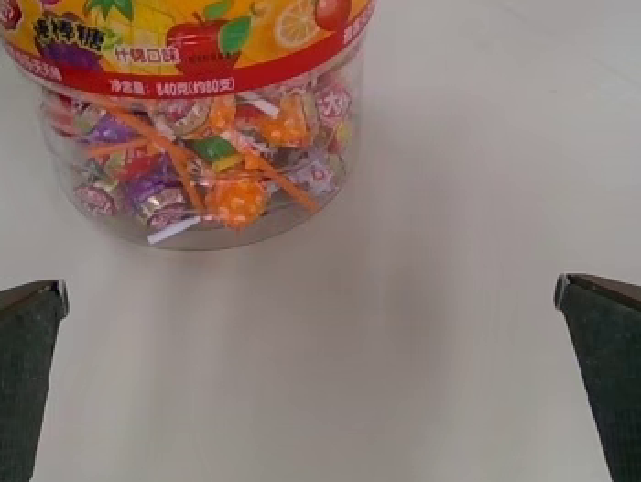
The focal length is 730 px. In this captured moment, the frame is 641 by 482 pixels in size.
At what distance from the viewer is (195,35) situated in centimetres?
20.8

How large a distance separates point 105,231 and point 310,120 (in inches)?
4.03

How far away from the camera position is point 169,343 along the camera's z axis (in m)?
0.27

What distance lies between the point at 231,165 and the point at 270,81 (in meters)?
0.04

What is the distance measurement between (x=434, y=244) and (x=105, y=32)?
0.15 meters

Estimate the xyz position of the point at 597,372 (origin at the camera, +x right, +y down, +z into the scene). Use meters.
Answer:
(0.035, 0.017, 0.094)

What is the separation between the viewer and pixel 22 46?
22.1 centimetres

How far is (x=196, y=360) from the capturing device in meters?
0.26

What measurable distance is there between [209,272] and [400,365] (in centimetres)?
8.5

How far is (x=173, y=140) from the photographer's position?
9.50 inches

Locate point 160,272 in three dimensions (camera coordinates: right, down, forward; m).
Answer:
(-0.065, 0.013, 0.289)

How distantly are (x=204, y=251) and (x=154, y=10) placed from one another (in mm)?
117

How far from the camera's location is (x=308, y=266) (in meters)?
0.29

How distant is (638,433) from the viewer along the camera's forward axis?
8.3 centimetres

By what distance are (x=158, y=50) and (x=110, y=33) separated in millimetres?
14

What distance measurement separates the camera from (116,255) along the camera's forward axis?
295 millimetres

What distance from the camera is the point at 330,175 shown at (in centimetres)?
29.7

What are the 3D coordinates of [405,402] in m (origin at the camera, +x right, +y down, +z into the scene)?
(0.028, 0.054, 0.245)
